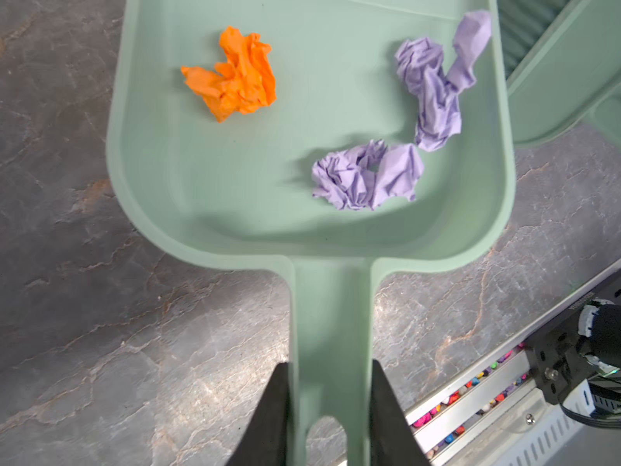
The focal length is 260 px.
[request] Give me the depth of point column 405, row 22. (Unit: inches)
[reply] 4.8in
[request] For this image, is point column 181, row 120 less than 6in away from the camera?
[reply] yes
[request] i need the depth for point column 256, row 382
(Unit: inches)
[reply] 8.0in
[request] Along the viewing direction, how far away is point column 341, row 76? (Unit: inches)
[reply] 4.6in
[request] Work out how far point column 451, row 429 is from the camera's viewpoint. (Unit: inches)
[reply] 9.8in
